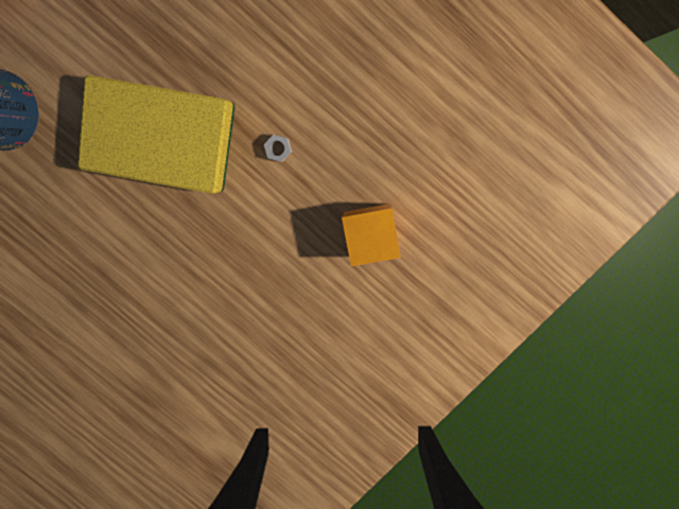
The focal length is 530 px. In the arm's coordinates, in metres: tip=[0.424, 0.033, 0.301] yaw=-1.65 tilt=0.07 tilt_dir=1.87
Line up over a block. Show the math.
Block: at (370, 234)
Where the gripper would land: (363, 243)
Error right in the picture ≈ 0.006 m
Error up in the picture ≈ 0.006 m
Picture right, in the arm's axes = (cos(yaw), sin(yaw)) = (cos(-1.65), sin(-1.65)) = (-0.079, -0.997)
Picture up, in the arm's axes = (-sin(yaw), cos(yaw)) = (0.997, -0.079)
Move = error right × picture right + error up × picture up = 0.006 × (-0.079, -0.997) + 0.006 × (0.997, -0.079) = (0.006, -0.006) m
Target = tip + move = (0.424, 0.033) + (0.006, -0.006) = (0.430, 0.027) m
Length of the move = √(0.006² + (-0.006)²) = 0.008 m
Lined up already (within 0.02 m)? 0.008 < 0.02, so yes
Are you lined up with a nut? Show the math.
Nut: at (270, 150)
Where the gripper would land: (363, 243)
Error right in the picture ≈ -0.076 m
Error up in the picture ≈ 0.072 m
Picture right, in the arm's axes = (cos(yaw), sin(yaw)) = (cos(-1.65), sin(-1.65)) = (-0.079, -0.997)
Picture up, in the arm's axes = (-sin(yaw), cos(yaw)) = (0.997, -0.079)
Move = error right × picture right + error up × picture up = -0.076 × (-0.079, -0.997) + 0.072 × (0.997, -0.079) = (0.078, 0.070) m
Target = tip + move = (0.424, 0.033) + (0.078, 0.070) = (0.502, 0.103) m
Length of the move = √(0.078² + 0.070²) = 0.105 m
Lined up (within 0.02 m)? 0.105 ≥ 0.02, so no
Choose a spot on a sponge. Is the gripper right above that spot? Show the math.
Sponge: at (155, 135)
Where the gripper would land: (363, 243)
Error right in the picture ≈ -0.163 m
Error up in the picture ≈ 0.084 m
Picture right, in the arm's axes = (cos(yaw), sin(yaw)) = (cos(-1.65), sin(-1.65)) = (-0.079, -0.997)
Picture up, in the arm's axes = (-sin(yaw), cos(yaw)) = (0.997, -0.079)
Move = error right × picture right + error up × picture up = -0.163 × (-0.079, -0.997) + 0.084 × (0.997, -0.079) = (0.097, 0.156) m
Target = tip + move = (0.424, 0.033) + (0.097, 0.156) = (0.521, 0.189) m
Length of the move = √(0.097² + 0.156²) = 0.184 m
Lined up (within 0.02 m)? 0.184 ≥ 0.02, so no
